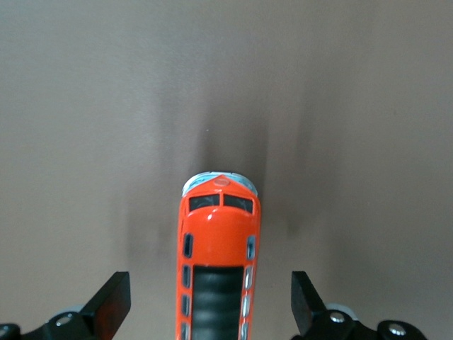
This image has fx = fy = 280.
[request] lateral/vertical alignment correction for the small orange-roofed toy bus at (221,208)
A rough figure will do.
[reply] Translate 1 cm right and 4 cm up.
